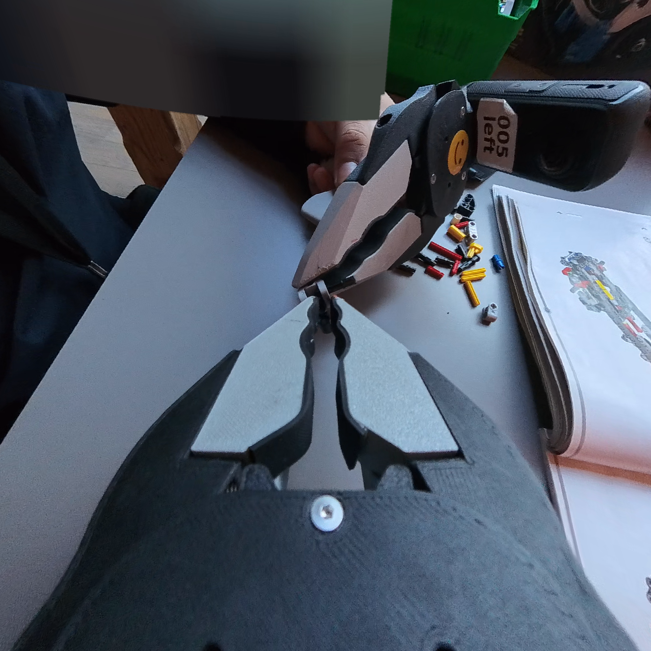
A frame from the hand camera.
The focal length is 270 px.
closer: the surface at column 471, row 303 or the surface at column 438, row 132: the surface at column 438, row 132
nearer the camera, the surface at column 320, row 284 or the surface at column 171, row 162: the surface at column 320, row 284
camera range to the surface at column 344, row 349: 4.0 in
depth to the surface at column 136, row 366: 7.1 in
true distance the surface at column 281, row 367 to the surface at column 320, row 284: 2.8 in
